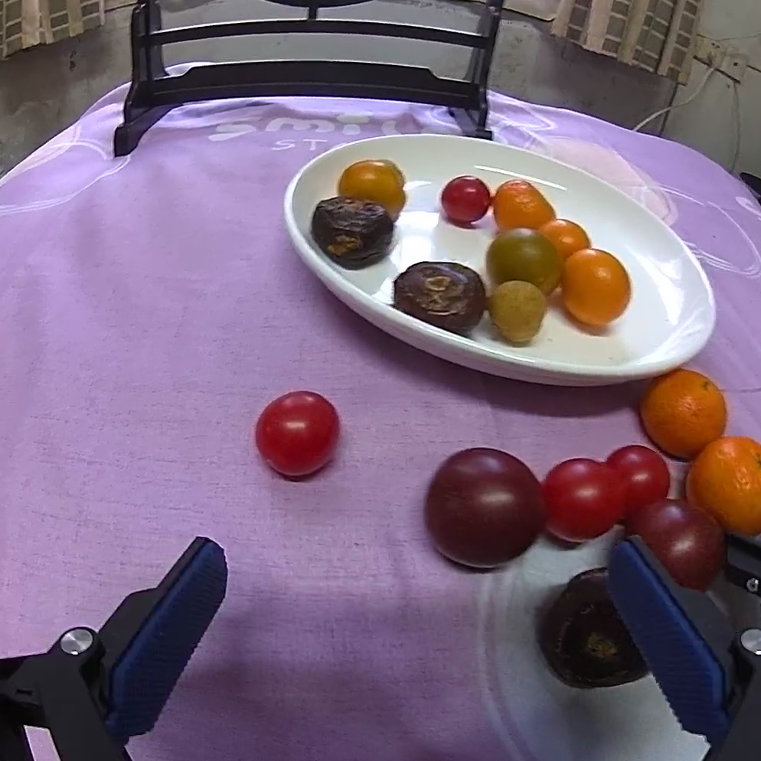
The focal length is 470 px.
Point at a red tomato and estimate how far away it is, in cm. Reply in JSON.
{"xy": [298, 428], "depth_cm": 15.4}
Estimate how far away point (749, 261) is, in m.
0.355
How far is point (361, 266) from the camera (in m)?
0.235
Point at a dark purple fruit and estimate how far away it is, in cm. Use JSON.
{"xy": [485, 514], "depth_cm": 13.7}
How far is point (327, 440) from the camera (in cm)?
15.8
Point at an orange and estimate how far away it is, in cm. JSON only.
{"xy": [736, 480], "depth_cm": 15.3}
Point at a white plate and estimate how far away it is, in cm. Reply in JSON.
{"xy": [663, 328], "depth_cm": 23.9}
